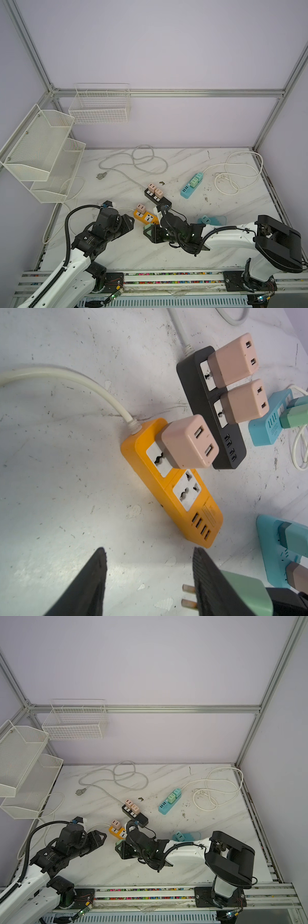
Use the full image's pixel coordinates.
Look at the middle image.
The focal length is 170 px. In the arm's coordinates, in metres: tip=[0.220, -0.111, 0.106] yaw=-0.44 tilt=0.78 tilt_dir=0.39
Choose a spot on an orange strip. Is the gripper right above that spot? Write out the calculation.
Orange strip: at (159, 485)
Where the gripper would land: (98, 521)
Offset right in the picture ~ 0.052 m
Offset up in the picture ~ 0.033 m
Picture right, in the arm's axes = (cos(yaw), sin(yaw)) = (cos(-0.44), sin(-0.44)) = (0.905, -0.426)
Picture up, in the arm's axes = (-sin(yaw), cos(yaw)) = (0.426, 0.905)
Move = offset right * picture right + offset up * picture up = 0.052 * (0.905, -0.426) + 0.033 * (0.426, 0.905) = (0.061, 0.008) m
Goal = tip + move = (0.220, -0.111) + (0.061, 0.008) = (0.281, -0.103) m
Distance to move = sqrt(0.061**2 + 0.008**2) = 0.062 m
Lined up (within 0.02 m)? 0.062 >= 0.02, so no
